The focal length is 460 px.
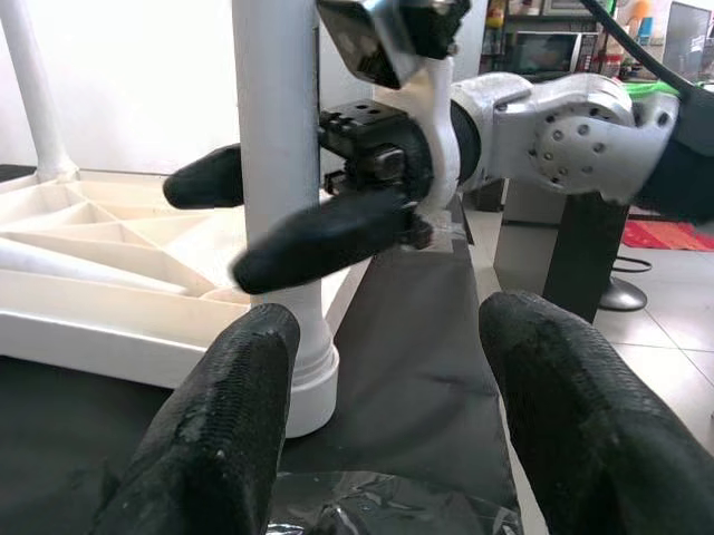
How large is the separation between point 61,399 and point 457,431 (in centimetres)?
23.3

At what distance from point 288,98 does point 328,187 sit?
5.4 cm

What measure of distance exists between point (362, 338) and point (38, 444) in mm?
208

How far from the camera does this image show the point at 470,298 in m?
0.42

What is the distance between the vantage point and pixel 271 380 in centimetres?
7.7

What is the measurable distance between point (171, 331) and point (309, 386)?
8.9cm

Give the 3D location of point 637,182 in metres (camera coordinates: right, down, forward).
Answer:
(0.144, -0.045, 0.234)

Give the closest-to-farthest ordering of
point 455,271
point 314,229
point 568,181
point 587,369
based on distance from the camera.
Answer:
point 587,369 → point 314,229 → point 568,181 → point 455,271

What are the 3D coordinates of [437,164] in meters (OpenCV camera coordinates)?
(0.036, -0.048, 0.209)

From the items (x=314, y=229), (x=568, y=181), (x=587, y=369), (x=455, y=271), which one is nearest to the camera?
(x=587, y=369)

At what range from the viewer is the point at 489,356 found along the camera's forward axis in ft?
0.31

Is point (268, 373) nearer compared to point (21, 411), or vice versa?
point (268, 373)

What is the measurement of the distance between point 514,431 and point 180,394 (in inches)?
2.22

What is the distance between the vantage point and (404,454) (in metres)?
0.25

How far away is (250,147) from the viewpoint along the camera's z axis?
20.1 centimetres

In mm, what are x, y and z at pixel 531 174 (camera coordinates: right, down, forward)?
(96, -53, 253)

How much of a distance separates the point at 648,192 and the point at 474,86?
0.351 feet

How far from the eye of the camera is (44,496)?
218 mm

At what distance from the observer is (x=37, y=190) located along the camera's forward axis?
18.83 inches

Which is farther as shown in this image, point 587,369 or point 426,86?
point 426,86

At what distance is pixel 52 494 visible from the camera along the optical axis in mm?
218

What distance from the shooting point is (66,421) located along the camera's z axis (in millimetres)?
257
